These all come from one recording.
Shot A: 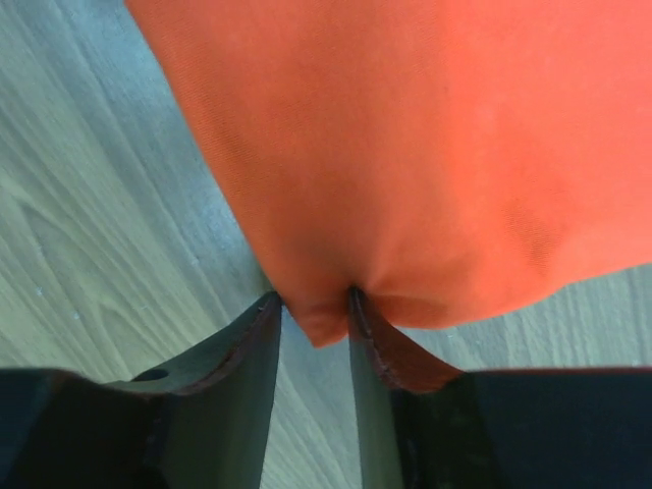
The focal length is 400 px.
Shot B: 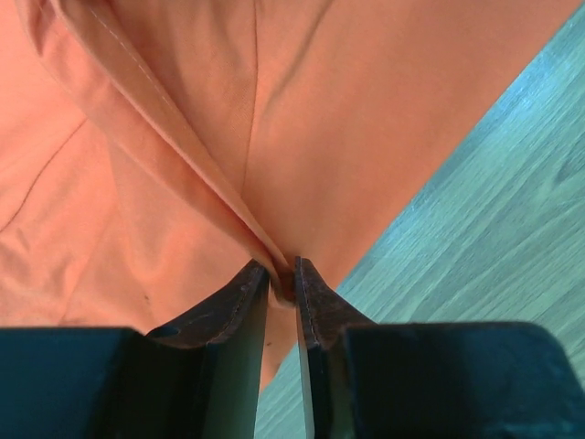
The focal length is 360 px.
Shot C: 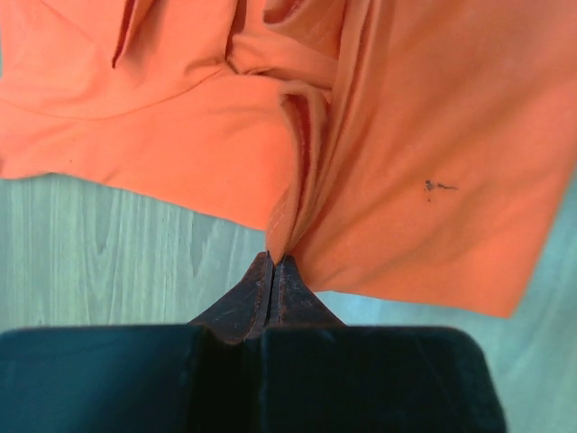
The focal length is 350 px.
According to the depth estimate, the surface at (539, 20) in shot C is 17 centimeters from the camera.
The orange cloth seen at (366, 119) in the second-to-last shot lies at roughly 14 centimeters from the camera.
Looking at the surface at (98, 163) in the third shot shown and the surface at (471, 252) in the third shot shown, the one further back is the surface at (98, 163) in the third shot shown.
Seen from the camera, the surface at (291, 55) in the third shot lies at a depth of 20 centimeters.
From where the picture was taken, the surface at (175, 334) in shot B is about 7 centimeters away.
